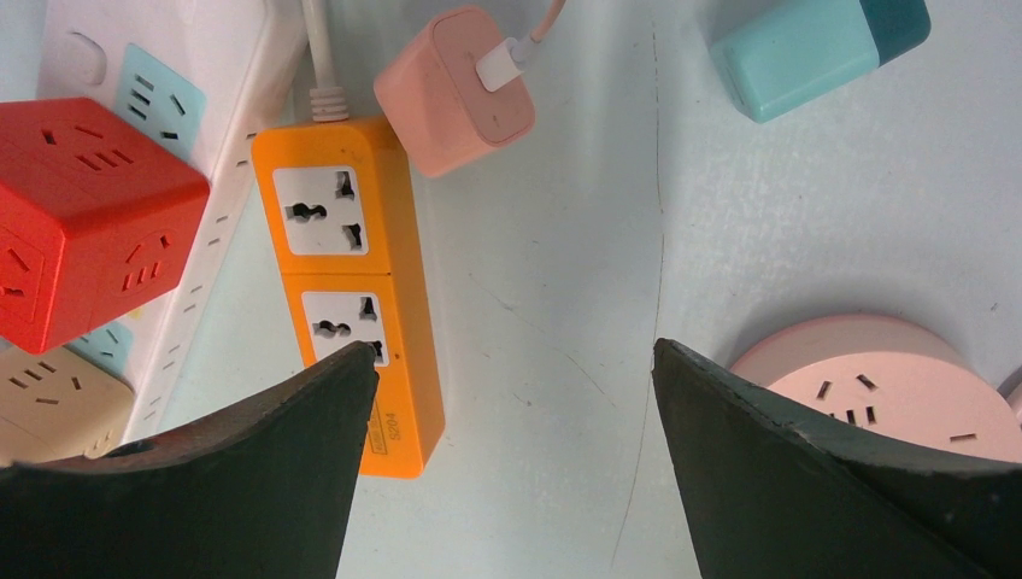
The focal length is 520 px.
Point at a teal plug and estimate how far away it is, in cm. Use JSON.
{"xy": [814, 42], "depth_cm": 13.5}
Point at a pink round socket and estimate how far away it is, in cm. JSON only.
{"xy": [861, 367], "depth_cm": 18.0}
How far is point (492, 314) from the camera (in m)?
0.23
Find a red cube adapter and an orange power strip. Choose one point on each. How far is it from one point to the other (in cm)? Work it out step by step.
Red cube adapter: pixel (100, 196), depth ~ 16.2 cm
Orange power strip: pixel (332, 168), depth ~ 18.7 cm
Gap across the image ~ 6.6 cm
Depth gap = 18.7 - 16.2 = 2.5 cm
Distance = sqrt(gap across the image**2 + depth gap**2) = sqrt(6.6**2 + 2.5**2) = 7.1 cm
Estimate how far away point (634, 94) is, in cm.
18.6
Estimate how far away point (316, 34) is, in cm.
18.5
